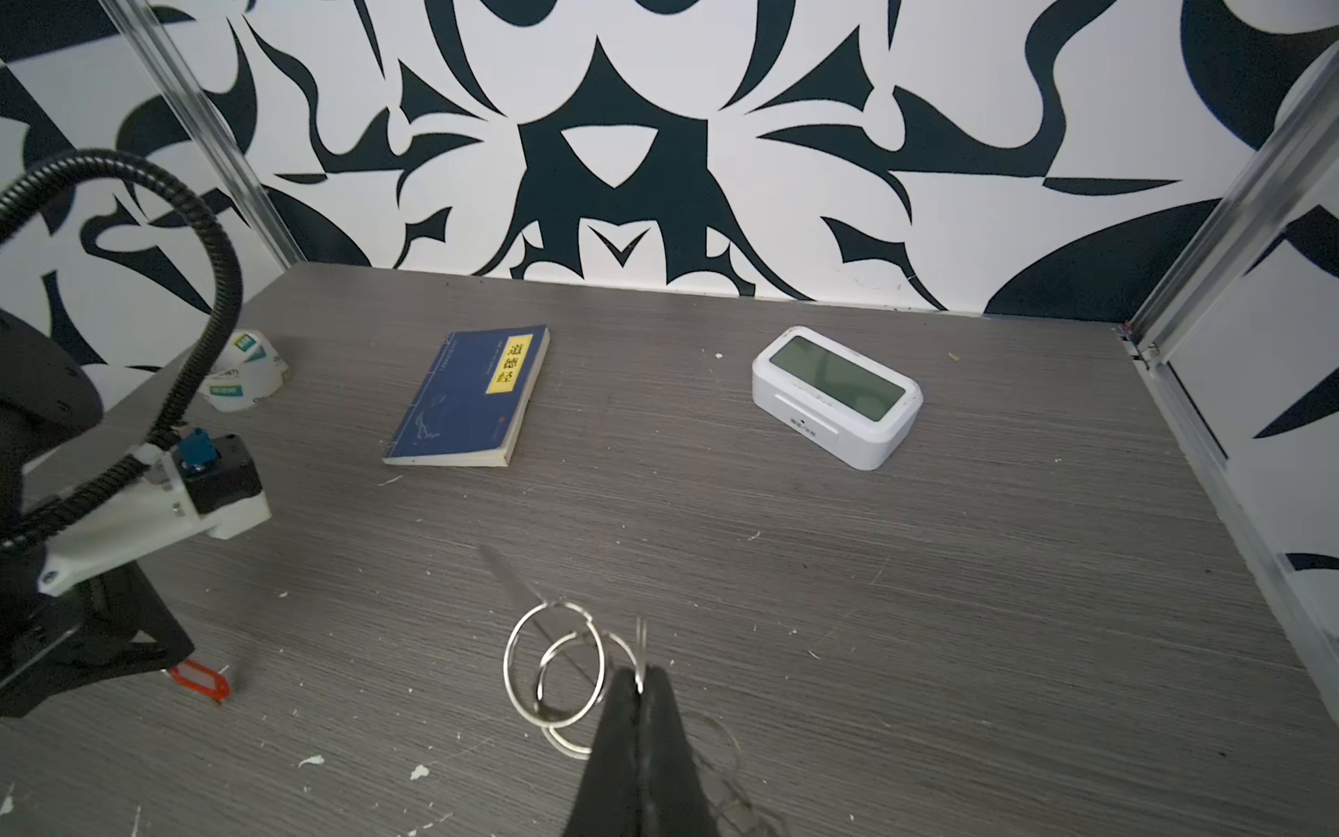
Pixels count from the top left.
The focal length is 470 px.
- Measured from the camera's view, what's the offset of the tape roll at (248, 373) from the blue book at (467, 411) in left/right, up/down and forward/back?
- 263 millimeters left, 42 millimeters up, 47 millimeters forward
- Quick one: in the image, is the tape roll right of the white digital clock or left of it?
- left
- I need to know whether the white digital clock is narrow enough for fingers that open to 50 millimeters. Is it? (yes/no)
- no
